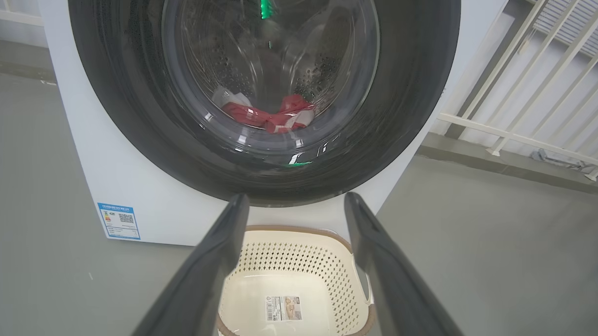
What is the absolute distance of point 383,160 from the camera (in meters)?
0.382

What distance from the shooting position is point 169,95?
1.053 ft

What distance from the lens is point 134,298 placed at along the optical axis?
461 mm

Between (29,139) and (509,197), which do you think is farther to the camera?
(509,197)

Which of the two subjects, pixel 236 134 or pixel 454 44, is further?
pixel 236 134

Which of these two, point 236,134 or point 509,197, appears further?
point 509,197

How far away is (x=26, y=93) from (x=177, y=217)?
37.24 inches

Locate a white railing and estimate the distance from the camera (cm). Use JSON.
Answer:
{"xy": [522, 87], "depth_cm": 117.0}

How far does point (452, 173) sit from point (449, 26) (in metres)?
1.098

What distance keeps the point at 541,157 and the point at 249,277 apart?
1.767 m

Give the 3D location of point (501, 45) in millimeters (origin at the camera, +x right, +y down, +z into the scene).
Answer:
(978, -589, 1116)

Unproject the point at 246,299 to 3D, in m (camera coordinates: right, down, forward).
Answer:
(-0.111, 0.277, 0.507)

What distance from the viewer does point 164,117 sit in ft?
1.056

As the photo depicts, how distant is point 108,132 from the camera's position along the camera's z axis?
1.163 feet

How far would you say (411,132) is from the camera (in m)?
0.357

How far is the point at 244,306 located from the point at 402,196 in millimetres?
698

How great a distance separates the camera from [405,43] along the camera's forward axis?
29.1 cm

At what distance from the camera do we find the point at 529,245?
0.892 meters
